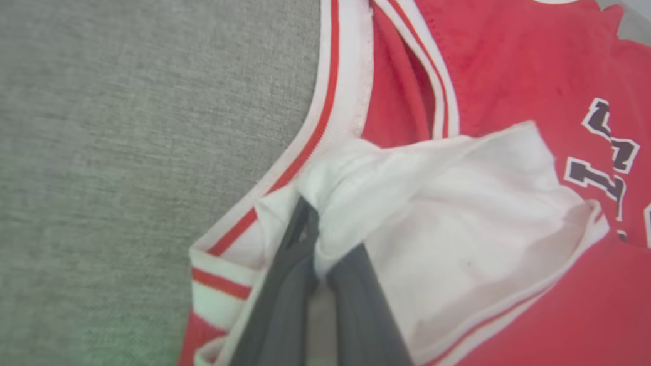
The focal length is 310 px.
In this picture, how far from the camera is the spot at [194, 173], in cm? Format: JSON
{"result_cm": 9.8}

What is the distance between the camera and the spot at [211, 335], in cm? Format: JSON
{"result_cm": 8.5}

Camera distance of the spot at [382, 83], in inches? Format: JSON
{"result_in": 5.1}

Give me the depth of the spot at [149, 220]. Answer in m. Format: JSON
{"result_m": 0.091}

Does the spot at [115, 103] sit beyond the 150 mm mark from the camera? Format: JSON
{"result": false}

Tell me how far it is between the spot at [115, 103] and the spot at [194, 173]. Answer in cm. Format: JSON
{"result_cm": 3.3}

